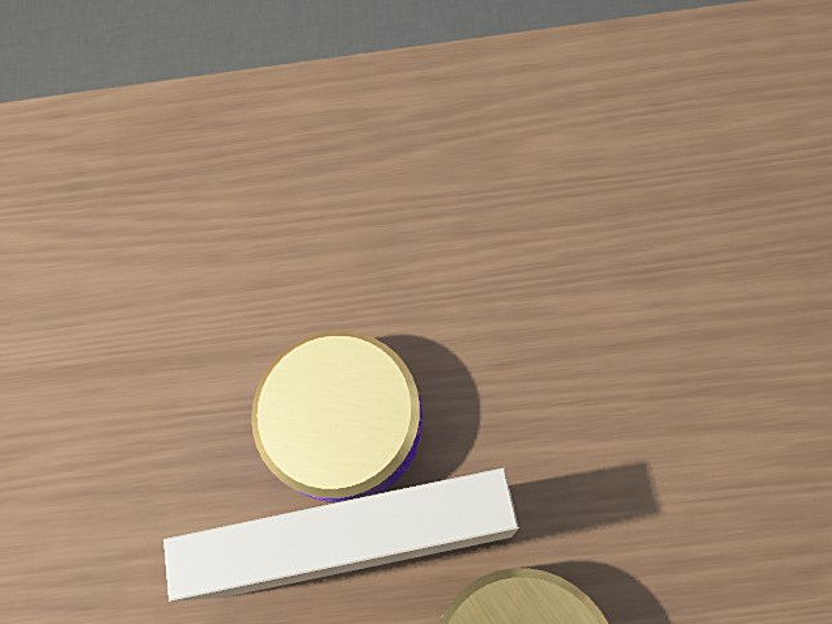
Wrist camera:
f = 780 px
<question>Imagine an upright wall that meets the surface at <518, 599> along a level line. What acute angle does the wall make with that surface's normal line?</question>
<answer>approx. 0 deg</answer>
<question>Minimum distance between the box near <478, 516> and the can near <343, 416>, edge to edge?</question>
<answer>approx. 0.7 cm</answer>
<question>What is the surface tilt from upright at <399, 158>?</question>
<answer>approx. 90 deg</answer>
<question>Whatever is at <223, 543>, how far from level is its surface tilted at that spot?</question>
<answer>approx. 0 deg</answer>
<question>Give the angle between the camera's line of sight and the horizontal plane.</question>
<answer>approx. 70 deg</answer>
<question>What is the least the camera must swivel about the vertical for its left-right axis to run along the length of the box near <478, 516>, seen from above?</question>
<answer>approx. 11 deg</answer>
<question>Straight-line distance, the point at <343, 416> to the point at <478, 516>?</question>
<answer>approx. 9.0 cm</answer>
